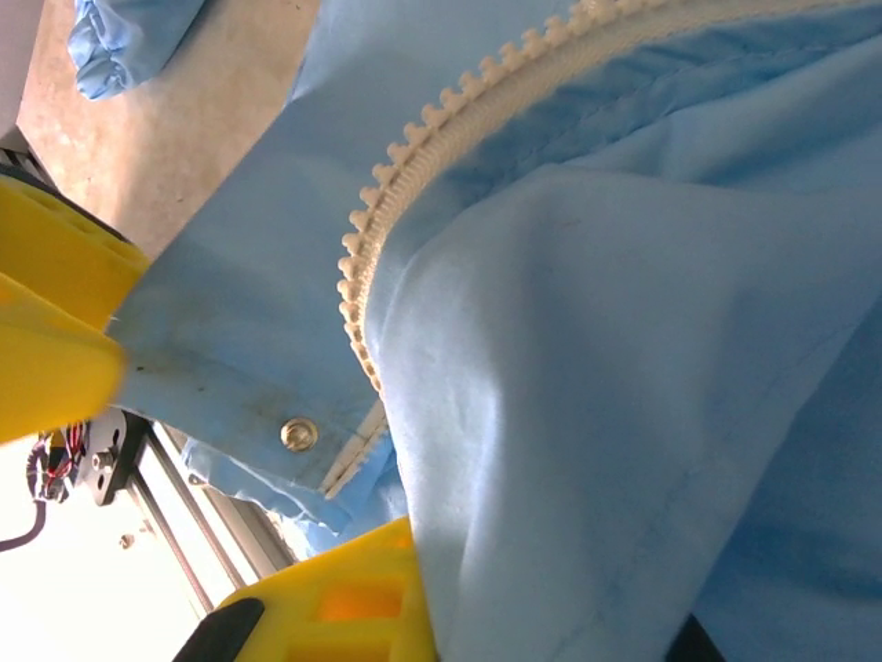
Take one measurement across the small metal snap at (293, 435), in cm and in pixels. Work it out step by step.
True span ~ 1.1 cm
Endpoints: (280, 435), (317, 435)
Span in the image = 317 - 280 = 37 px
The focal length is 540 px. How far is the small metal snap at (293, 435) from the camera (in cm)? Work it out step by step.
Distance = focal length * true span / span in the image = 540 * 1.1 / 37 = 16.1 cm
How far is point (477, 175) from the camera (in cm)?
7.5
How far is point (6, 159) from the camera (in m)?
0.52
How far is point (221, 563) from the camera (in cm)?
26.2
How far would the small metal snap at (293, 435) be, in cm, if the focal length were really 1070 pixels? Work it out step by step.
Distance = focal length * true span / span in the image = 1070 * 1.1 / 37 = 31.8 cm
